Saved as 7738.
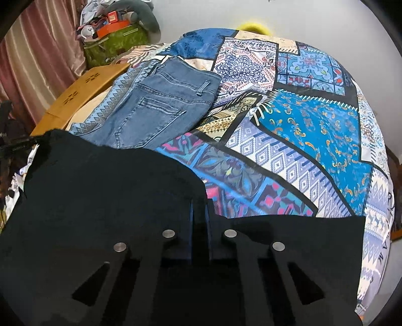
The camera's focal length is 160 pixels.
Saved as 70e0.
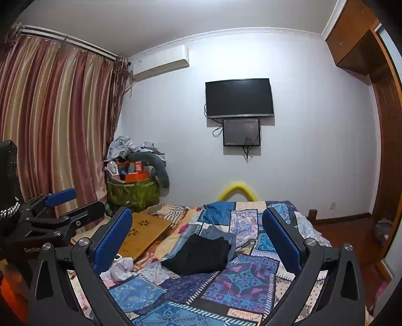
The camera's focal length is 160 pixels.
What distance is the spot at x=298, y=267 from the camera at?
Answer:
I'd estimate 6.3 centimeters.
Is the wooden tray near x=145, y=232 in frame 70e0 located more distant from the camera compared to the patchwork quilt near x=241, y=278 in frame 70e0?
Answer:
Yes.
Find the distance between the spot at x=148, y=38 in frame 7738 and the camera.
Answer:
Looks like 110.7 centimeters.
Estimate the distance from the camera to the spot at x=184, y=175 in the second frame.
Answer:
Roughly 189.0 centimeters from the viewpoint.
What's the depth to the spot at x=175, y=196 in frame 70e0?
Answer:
About 196.6 centimeters.
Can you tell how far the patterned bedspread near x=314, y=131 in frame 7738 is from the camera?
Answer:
That's 15.8 centimeters.
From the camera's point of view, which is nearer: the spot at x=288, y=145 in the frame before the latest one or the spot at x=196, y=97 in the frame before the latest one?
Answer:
Should be the spot at x=288, y=145 in the frame before the latest one.
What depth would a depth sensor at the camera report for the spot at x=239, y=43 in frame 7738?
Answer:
The depth is 34.7 centimeters.
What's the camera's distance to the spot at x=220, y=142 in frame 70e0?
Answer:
About 170.5 centimeters.
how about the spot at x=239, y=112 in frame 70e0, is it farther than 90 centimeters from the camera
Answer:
Yes.
